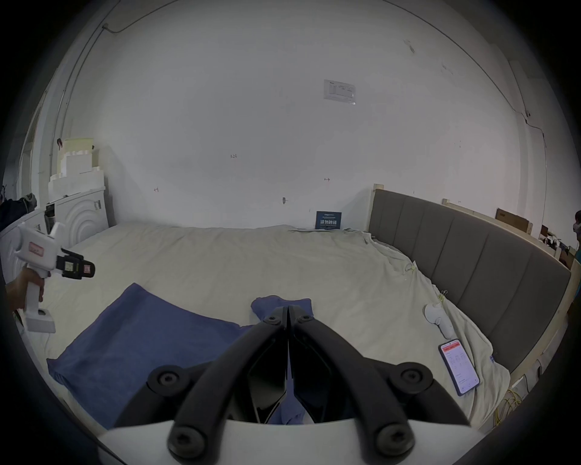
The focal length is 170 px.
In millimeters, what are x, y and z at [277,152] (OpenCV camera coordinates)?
(-87, -508, 1003)

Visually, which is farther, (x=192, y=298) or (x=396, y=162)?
(x=396, y=162)

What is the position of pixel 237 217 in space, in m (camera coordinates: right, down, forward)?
(-0.359, -0.103, 1.123)

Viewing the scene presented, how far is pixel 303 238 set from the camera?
93.4 centimetres

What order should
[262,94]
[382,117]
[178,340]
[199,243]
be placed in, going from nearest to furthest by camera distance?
[178,340], [199,243], [262,94], [382,117]

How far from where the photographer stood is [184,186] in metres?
1.030

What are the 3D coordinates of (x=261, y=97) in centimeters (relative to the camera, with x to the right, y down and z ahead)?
(-19.0, -86.5, 87.1)

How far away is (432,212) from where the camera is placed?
51.4 cm

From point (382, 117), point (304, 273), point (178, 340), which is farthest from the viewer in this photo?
point (382, 117)

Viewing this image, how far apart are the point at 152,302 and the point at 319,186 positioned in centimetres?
105.9

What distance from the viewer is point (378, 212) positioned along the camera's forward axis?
95.3cm

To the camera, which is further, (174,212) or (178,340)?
(174,212)

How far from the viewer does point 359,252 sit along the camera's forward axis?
2.477 ft

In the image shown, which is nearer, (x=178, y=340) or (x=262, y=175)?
(x=178, y=340)

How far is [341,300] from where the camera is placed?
0.462 meters

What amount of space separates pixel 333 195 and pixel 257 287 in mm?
827

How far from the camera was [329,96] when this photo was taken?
881 mm

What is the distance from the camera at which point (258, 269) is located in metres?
0.607

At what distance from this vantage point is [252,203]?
1.101m

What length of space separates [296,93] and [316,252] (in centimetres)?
99.5

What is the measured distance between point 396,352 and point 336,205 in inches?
38.11

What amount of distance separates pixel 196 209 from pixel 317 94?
1.130 m

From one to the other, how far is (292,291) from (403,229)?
59.1 centimetres
